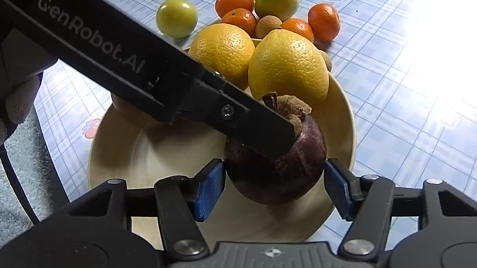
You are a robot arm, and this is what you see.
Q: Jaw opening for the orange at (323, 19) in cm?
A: 2.9 cm
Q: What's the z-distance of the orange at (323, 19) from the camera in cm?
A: 26.9 cm
